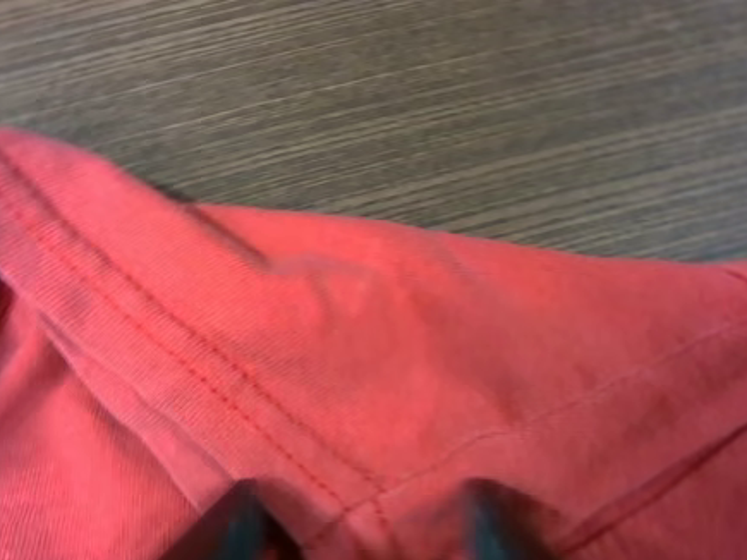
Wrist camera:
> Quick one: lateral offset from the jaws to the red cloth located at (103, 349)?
Left 4.9 centimetres.
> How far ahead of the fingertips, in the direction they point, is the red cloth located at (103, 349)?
2.0 centimetres.
